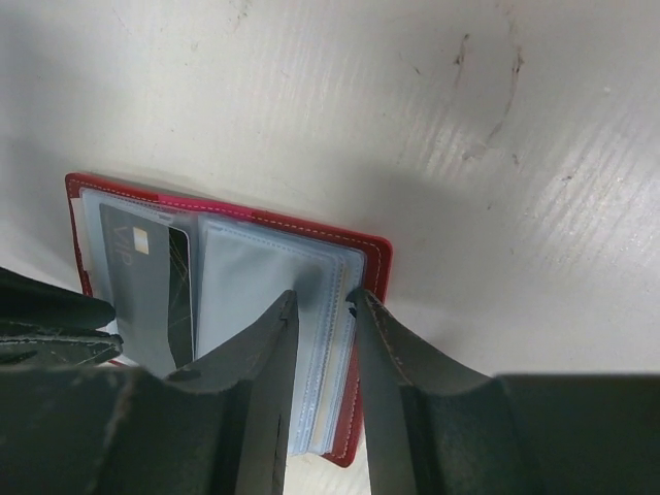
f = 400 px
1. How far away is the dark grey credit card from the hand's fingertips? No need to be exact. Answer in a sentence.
Measured from the fingertips, the dark grey credit card is 3 inches away.
